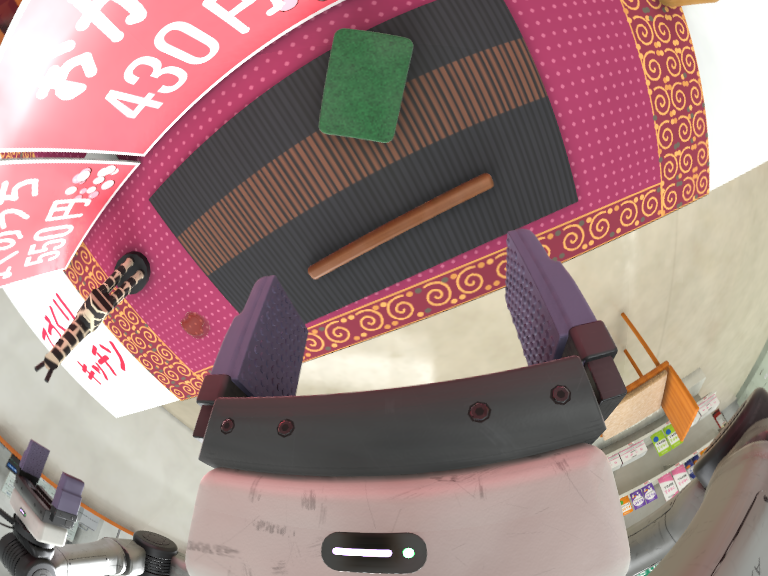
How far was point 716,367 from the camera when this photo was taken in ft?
5.585

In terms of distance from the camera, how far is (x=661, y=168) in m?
0.263

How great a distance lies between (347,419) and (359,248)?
0.875 ft

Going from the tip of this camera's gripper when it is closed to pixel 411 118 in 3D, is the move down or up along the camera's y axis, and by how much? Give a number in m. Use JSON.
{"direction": "up", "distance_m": 0.156}

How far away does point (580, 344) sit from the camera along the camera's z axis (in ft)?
0.221

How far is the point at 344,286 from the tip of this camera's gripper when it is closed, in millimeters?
235

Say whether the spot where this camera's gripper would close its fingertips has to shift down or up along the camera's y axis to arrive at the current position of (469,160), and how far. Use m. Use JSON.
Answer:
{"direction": "up", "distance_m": 0.124}

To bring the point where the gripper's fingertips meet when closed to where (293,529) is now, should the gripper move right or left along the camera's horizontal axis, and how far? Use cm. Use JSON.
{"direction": "left", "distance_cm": 2.2}

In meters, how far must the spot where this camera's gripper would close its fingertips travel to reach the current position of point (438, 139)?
0.202

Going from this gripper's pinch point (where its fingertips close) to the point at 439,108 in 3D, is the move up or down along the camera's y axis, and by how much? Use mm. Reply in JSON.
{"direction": "up", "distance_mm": 165}

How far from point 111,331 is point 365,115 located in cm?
57.5

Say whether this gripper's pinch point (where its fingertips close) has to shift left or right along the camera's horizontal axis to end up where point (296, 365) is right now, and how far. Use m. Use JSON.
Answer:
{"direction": "left", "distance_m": 0.043}

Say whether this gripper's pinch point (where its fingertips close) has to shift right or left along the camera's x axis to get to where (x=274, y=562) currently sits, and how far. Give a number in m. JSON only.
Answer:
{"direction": "left", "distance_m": 0.026}

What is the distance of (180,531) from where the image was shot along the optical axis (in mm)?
1376

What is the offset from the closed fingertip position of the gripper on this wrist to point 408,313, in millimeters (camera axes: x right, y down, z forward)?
(26, 32, 255)

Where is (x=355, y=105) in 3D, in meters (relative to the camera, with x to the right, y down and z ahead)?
(-0.023, -0.149, 0.225)

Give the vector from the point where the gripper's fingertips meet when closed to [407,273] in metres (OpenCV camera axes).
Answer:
(0.022, -0.016, 0.220)

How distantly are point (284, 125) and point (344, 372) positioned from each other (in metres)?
1.352

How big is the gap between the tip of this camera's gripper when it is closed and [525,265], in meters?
0.055

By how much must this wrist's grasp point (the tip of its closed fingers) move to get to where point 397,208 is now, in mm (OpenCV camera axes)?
(9, -80, 177)
